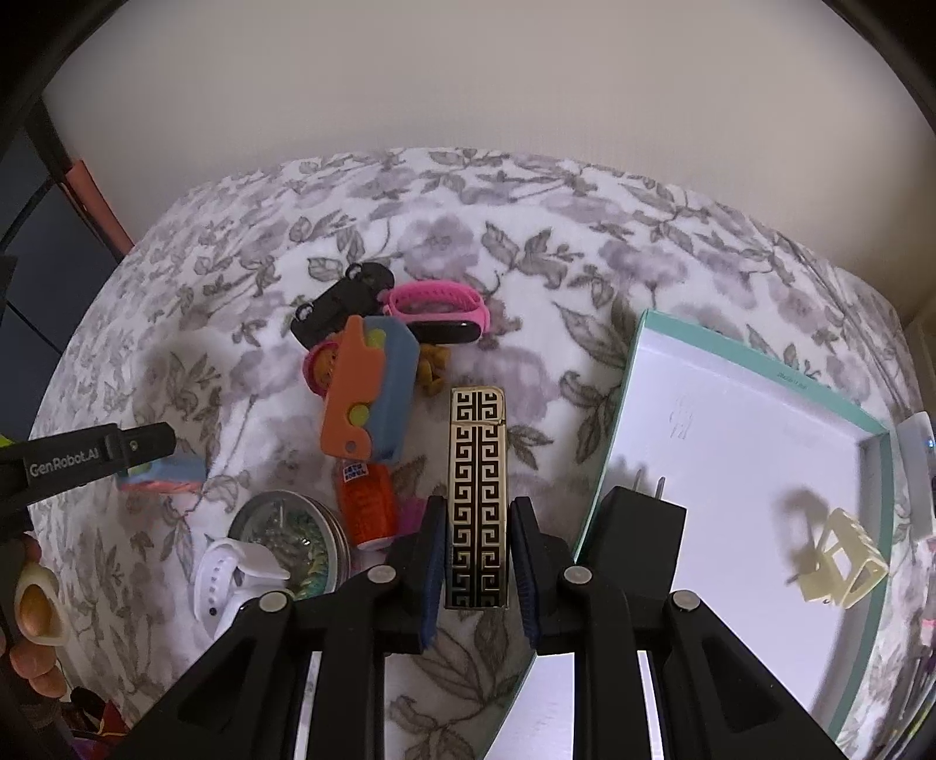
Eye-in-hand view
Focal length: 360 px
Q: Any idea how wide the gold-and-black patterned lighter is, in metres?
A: Approximately 0.019 m
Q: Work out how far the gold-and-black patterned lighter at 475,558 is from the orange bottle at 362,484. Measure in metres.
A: Approximately 0.083 m
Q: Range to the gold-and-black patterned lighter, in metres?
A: Approximately 0.103 m
